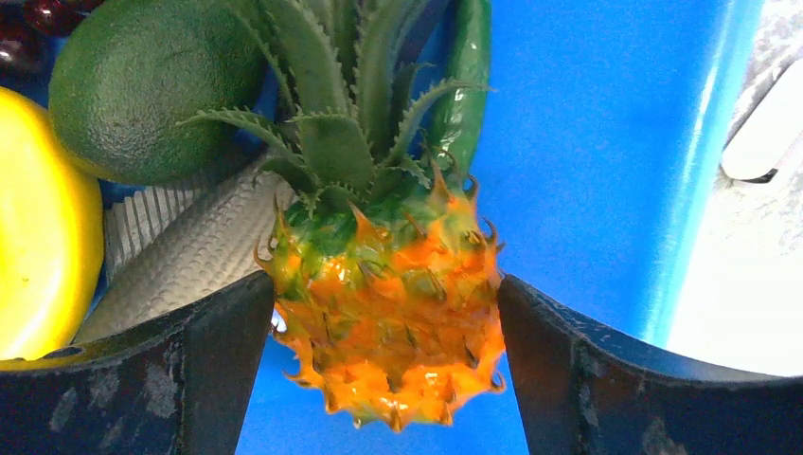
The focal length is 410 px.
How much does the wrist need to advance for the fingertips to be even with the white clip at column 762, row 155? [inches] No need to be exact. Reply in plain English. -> The along-axis distance from the fingertips to the white clip at column 762, row 155 works out to 6 in.
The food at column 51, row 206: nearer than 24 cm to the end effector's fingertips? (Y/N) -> Y
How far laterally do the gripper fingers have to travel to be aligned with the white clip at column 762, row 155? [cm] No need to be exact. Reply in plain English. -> For the fingers to line up with the white clip at column 762, row 155, the hand should shift 26 cm right.
